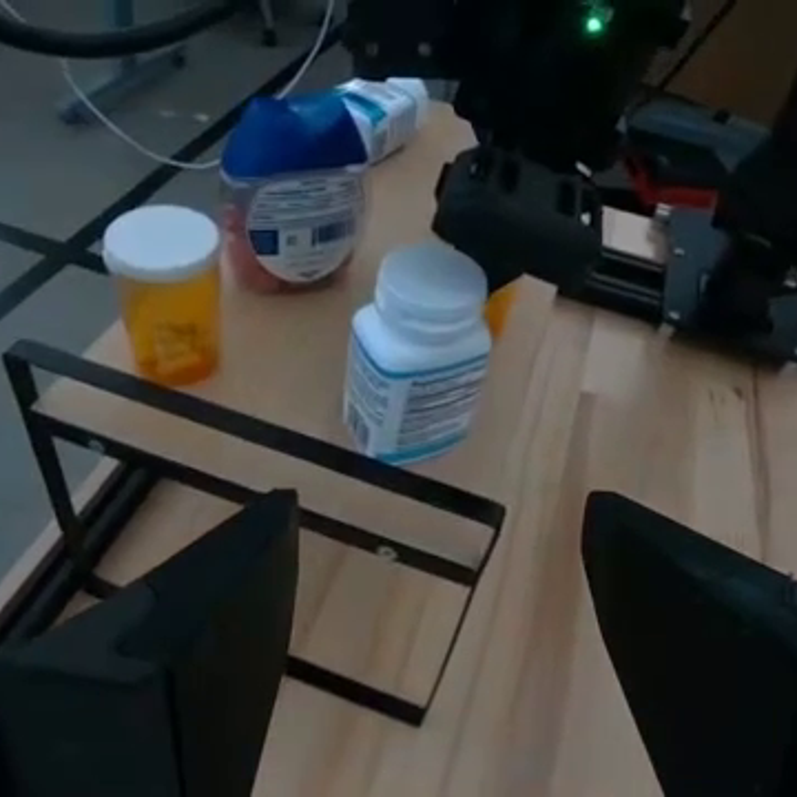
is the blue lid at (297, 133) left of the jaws Yes
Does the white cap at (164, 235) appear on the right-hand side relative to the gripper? No
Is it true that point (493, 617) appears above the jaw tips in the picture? No
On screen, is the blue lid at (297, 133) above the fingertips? Yes
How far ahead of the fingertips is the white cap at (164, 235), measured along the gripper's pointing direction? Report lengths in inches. 8
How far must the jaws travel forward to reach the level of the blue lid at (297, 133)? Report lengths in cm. 24
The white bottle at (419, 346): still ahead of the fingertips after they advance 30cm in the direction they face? No
